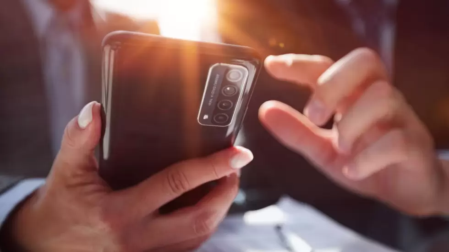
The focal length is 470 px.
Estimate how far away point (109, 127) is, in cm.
23.7
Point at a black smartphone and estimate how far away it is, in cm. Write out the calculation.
Position in the image: (169, 104)
Edges: (99, 163), (242, 46)
Span in pixels = sqrt((242 - 99)^2 + (163 - 46)^2) = 185 px
Real span: about 9.2 cm
Depth = focal length * real span / span in pixels = 470 * 9.2 / 185 = 23.4 cm
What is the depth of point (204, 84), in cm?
23.3
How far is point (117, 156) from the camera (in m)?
0.251
